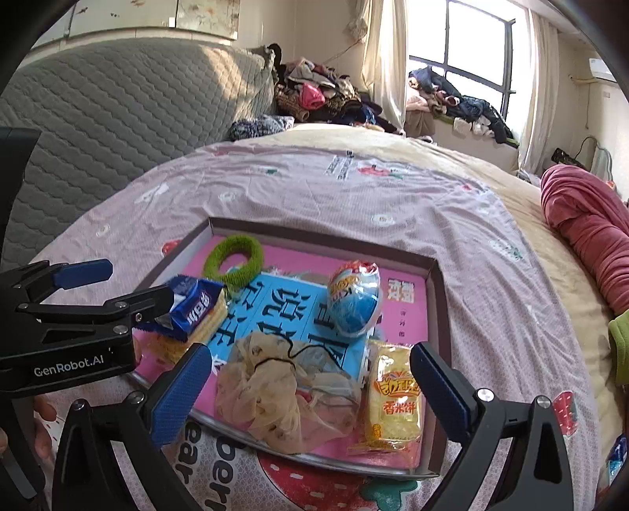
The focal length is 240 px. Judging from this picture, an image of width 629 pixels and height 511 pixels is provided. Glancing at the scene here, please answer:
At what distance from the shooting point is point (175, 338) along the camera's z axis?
159 mm

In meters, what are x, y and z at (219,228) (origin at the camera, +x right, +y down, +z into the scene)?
(-0.127, -0.064, 0.310)

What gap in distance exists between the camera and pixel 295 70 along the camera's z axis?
130.1 cm

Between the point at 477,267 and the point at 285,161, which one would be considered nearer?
the point at 477,267

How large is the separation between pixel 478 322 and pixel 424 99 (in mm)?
2496

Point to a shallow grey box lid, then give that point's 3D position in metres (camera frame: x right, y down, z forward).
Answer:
(437, 298), at (0.128, 0.025, 0.224)

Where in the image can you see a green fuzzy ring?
[233,261]

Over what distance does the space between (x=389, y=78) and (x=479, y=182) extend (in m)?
1.782

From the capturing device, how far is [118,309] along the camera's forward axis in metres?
0.088

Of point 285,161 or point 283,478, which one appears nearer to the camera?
point 283,478

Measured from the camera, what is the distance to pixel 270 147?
651mm

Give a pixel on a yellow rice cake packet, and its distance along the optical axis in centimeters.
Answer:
(395, 393), 14.4 centimeters

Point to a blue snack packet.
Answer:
(195,304)

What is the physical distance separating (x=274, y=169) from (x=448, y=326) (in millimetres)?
479

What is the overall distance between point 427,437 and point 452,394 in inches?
4.12

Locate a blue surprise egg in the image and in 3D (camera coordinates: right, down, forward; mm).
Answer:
(354, 298), at (32, 19, 183)

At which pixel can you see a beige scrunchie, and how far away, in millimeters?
(287, 393), 129 millimeters

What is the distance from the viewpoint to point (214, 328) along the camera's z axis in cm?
20.1

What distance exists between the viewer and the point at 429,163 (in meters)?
0.726

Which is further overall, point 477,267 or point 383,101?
point 383,101

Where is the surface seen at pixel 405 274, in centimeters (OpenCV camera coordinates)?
(10.9, -0.1, 26.8)

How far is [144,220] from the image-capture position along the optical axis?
354 millimetres

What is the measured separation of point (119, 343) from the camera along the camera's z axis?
72 mm
